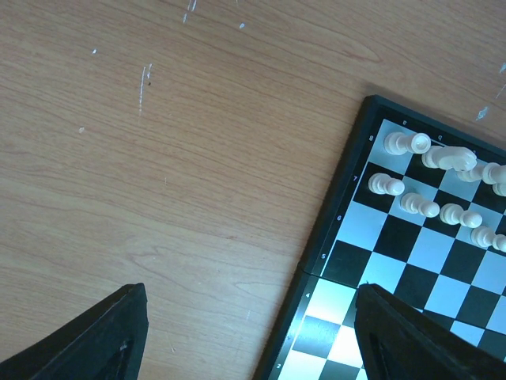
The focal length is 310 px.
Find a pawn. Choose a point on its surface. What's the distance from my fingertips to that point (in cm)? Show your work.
Where the fingertips would meet: at (252, 303), depth ≈ 9.5 cm
Pawn: at (382, 184), depth ≈ 21.8 cm
Forward = object depth - fingertip depth = 21.8 - 9.5 = 12.3 cm
Right of the fingertips ≈ 9.3 cm
Down from the fingertips ≈ -4.0 cm
Total distance = √(forward² + right² + down²) = √(12.3² + 9.3² + (-4.0)²) = 15.9 cm
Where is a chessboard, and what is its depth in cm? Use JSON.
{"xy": [424, 259], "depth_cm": 24.6}
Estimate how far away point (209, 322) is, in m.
0.25
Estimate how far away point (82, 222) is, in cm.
22.6
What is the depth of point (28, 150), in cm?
21.5
